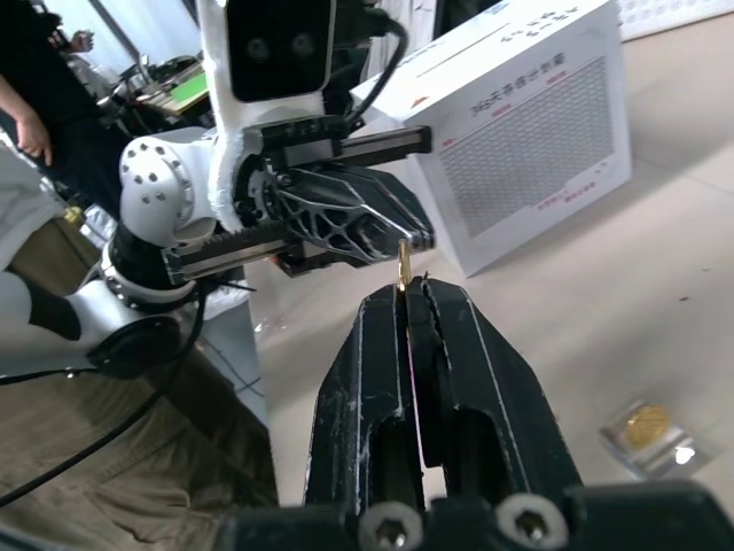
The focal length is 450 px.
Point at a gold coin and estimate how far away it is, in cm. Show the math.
Position in the image: (648, 424)
Endpoints: (626, 435), (667, 415)
Apparent span = √((667 − 626)² + (435 − 415)²) = 46 px
True span ≈ 2.5 cm
Depth = focal length × true span ÷ apparent span = 450 × 2.5 ÷ 46 = 24.5 cm
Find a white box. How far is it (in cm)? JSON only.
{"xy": [518, 91], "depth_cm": 30.3}
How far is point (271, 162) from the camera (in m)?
0.172
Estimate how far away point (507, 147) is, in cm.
32.1
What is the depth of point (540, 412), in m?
0.061
